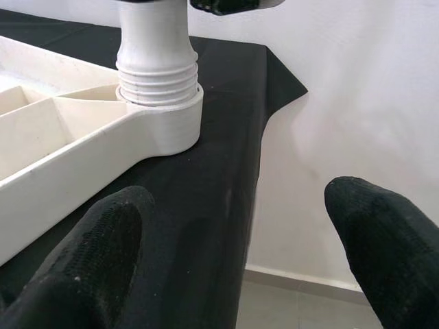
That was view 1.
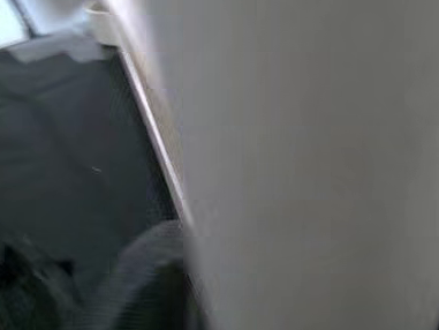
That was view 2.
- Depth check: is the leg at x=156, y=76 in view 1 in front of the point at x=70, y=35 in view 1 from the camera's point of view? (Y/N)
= Y.
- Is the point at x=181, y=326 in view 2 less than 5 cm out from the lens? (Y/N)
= N.
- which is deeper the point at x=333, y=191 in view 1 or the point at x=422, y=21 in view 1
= point at x=422, y=21 in view 1
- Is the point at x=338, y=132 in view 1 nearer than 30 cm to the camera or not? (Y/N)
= N.
